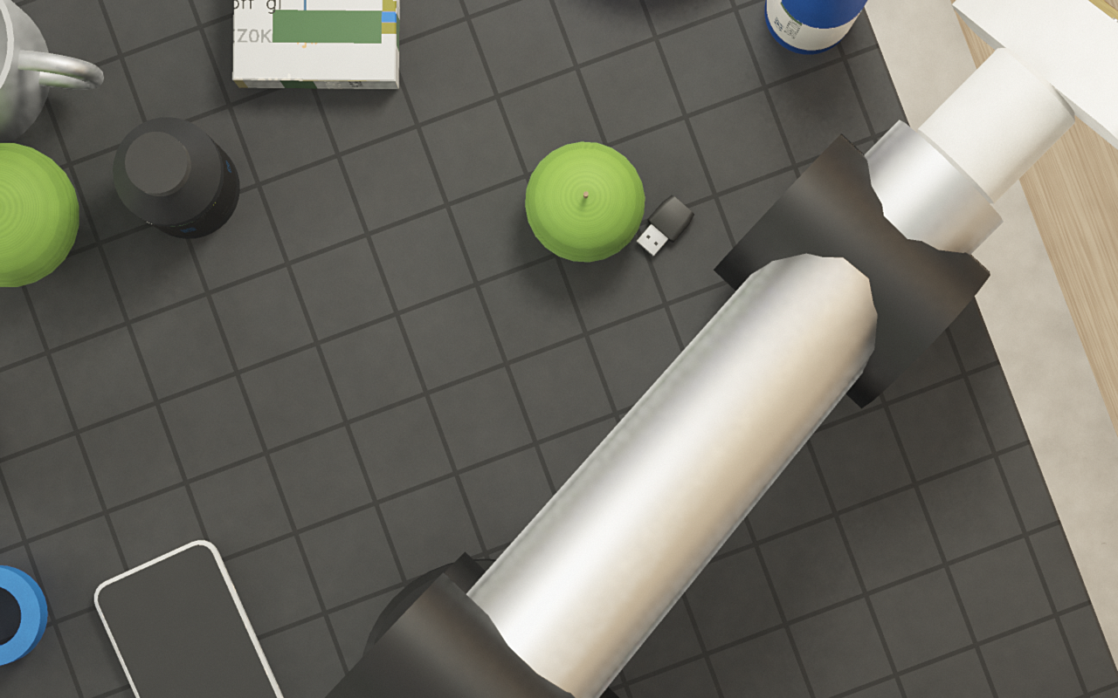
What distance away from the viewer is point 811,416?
1.19 metres

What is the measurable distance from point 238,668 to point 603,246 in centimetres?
28.9

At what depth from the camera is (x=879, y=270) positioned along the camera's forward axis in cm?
122.0

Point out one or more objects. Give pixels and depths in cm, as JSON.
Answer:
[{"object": "mug", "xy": [32, 71], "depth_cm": 128.7}]

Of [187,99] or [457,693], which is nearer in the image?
[457,693]

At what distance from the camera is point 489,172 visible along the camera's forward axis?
4.361 ft

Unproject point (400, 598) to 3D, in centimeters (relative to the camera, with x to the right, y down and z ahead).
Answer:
(-8.0, 12.7, 128.5)

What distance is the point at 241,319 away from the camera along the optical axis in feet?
4.35

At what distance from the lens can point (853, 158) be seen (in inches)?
48.92

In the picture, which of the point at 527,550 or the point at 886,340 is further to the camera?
the point at 886,340

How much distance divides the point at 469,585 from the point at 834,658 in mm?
245

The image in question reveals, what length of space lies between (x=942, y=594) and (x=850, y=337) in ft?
0.61

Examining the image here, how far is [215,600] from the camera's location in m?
1.31

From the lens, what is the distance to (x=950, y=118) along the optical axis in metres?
1.24

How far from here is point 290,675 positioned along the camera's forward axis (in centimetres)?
131.6

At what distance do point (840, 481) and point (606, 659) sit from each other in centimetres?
28.3

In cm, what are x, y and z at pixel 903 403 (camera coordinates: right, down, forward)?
(18.0, 2.9, 132.4)

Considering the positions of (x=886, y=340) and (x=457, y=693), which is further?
(x=886, y=340)
